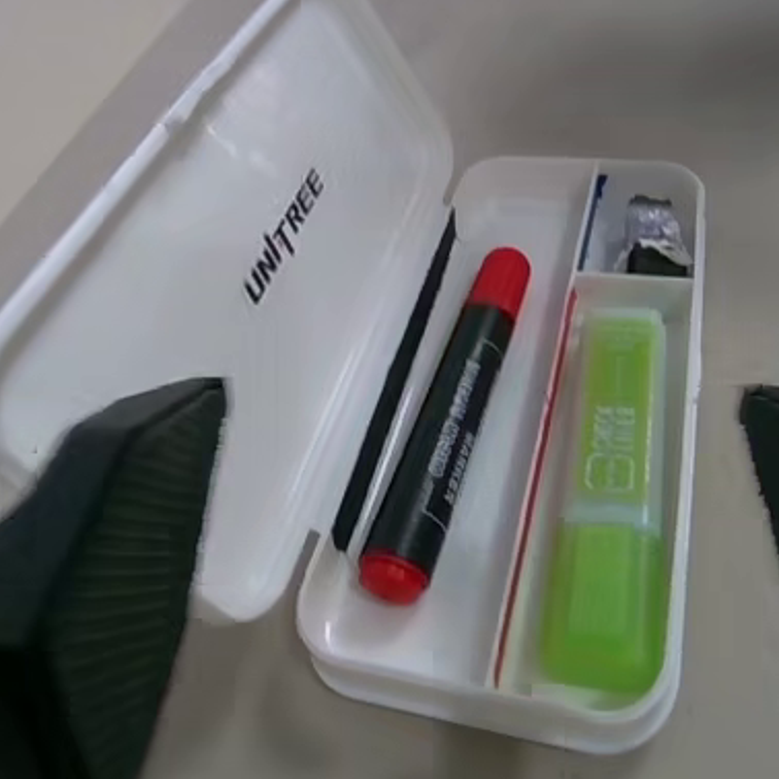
The camera's distance to the black strip @ (380, 425) comes out to 24 centimeters.
